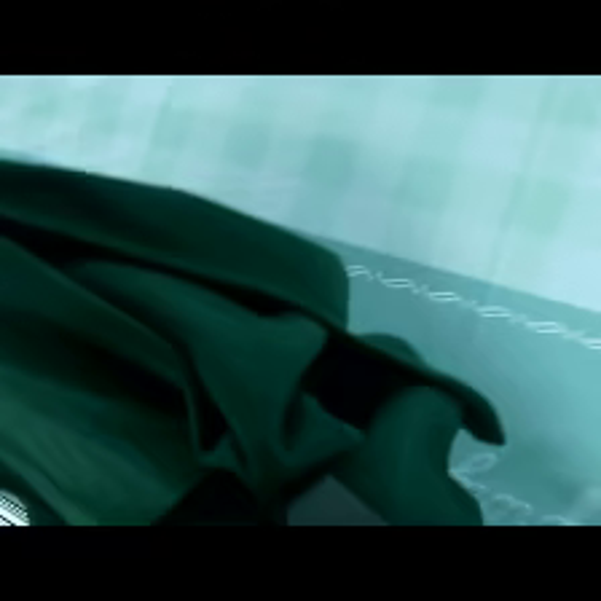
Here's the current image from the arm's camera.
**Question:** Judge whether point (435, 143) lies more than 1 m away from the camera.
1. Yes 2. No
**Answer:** 2

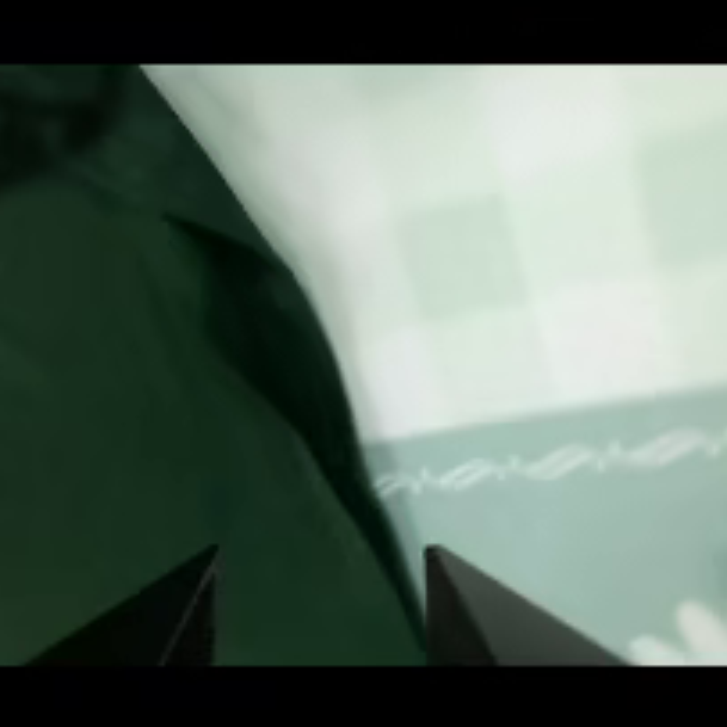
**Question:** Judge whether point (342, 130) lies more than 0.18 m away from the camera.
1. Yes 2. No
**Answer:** 1

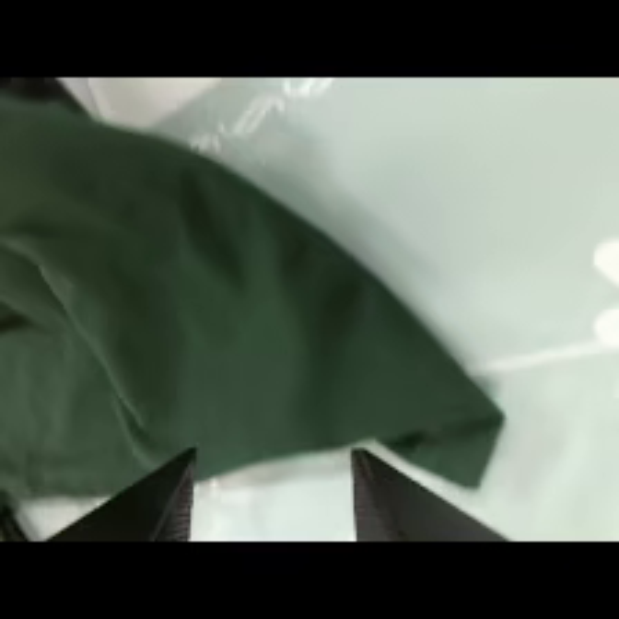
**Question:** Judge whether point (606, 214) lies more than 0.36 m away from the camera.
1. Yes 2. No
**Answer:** 2

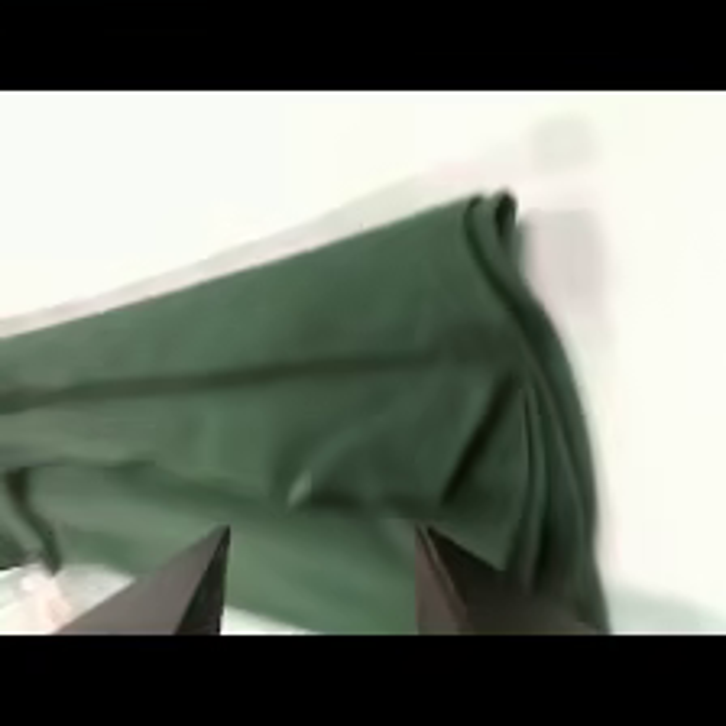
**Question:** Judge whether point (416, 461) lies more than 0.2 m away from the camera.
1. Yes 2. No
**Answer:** 1

